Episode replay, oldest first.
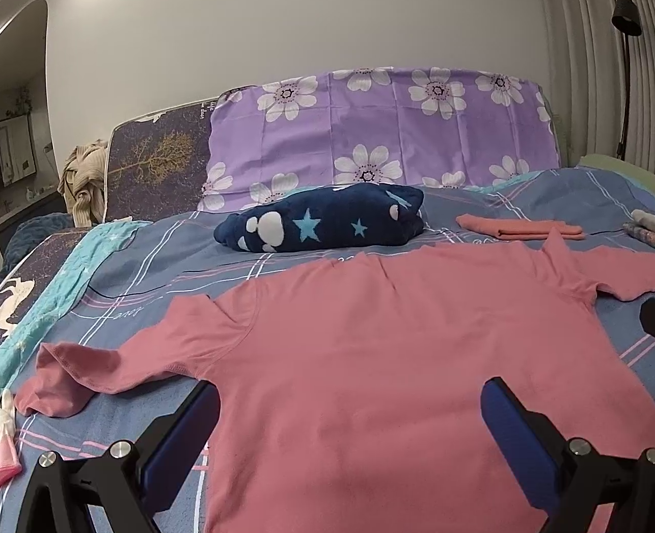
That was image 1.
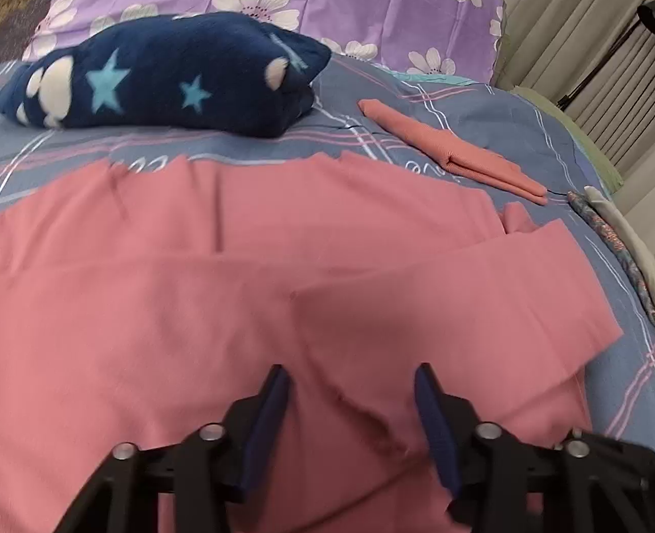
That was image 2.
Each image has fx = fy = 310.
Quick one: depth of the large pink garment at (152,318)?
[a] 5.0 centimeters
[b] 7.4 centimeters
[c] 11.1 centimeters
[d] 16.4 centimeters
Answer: c
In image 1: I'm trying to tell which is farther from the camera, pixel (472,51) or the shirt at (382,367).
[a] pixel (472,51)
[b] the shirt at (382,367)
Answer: a
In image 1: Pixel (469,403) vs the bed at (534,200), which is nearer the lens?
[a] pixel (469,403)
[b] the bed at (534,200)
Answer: a
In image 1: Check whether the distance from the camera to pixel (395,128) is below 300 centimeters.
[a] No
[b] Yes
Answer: b
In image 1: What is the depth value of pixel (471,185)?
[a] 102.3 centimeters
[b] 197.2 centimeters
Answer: a
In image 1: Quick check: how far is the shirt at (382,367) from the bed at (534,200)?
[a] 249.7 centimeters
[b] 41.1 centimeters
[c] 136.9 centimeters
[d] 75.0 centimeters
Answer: d
